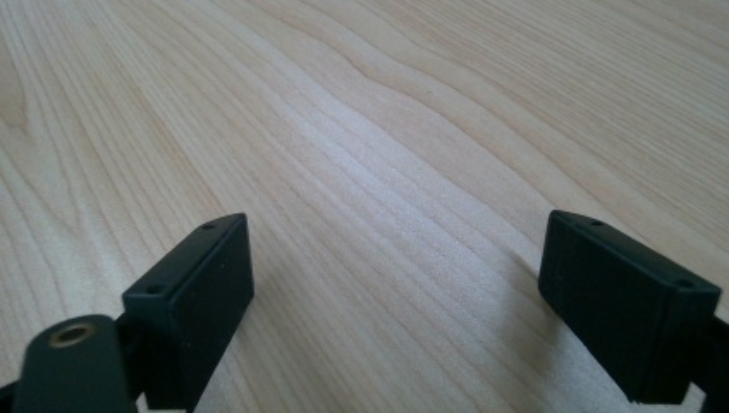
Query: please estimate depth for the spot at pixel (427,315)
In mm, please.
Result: about 98 millimeters
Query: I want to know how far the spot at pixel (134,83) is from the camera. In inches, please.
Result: about 5.5 inches
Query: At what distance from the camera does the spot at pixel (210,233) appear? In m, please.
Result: about 0.076 meters
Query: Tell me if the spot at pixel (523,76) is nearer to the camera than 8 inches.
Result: yes
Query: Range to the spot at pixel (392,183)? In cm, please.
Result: about 11.8 centimeters
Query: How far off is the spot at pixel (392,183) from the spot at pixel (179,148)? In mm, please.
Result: about 72 millimeters
